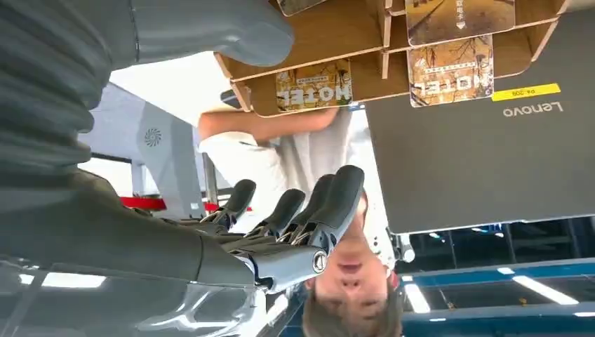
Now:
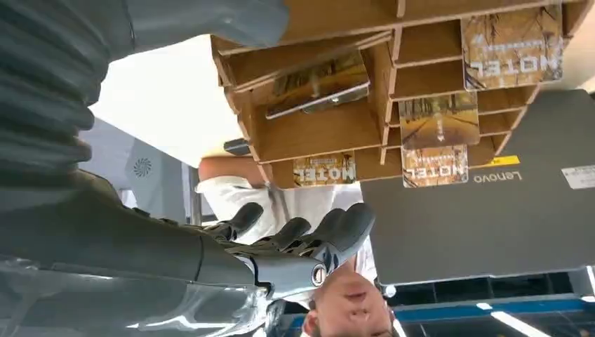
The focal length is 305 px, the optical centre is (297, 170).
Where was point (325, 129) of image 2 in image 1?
[311, 34]
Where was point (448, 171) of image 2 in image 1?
[468, 84]
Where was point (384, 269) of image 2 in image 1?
[393, 216]
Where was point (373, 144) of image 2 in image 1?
[372, 48]
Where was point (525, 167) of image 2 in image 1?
[567, 96]
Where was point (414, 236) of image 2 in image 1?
[429, 179]
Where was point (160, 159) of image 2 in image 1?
[169, 127]
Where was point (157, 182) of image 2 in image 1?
[168, 151]
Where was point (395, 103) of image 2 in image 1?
out of view
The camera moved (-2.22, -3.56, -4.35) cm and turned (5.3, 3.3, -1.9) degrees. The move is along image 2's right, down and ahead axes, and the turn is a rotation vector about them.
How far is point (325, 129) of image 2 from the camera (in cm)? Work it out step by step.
In image 1: (311, 34)
Lens distortion: small
Corrected for the turn = (311, 34) rotated by (-5.3, -3.3, 1.9) degrees = (297, 67)
Parallax in y = 67 - 129 = -62 px
Pixels from centre = 67 - 170 = -103 px
Depth = (focal length * move down - pixels from centre * move ahead) / parallax = (305 * (-3.56) - (-103) * (-4.35)) / (-62) = (-1085.8 - 448.05) / (-62) = -1533.85 / (-62) = 24.7 cm
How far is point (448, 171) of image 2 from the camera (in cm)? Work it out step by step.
In image 1: (468, 84)
Lens distortion: small
Corrected for the turn = (468, 84) rotated by (-5.3, -3.3, 1.9) degrees = (445, 121)
Parallax in y = 121 - 171 = -50 px
Pixels from centre = 121 - 170 = -49 px
Depth = (focal length * move down - pixels from centre * move ahead) / parallax = (305 * (-3.56) - (-49) * (-4.35)) / (-50) = (-1085.8 - 213.15) / (-50) = -1298.95 / (-50) = 26.0 cm
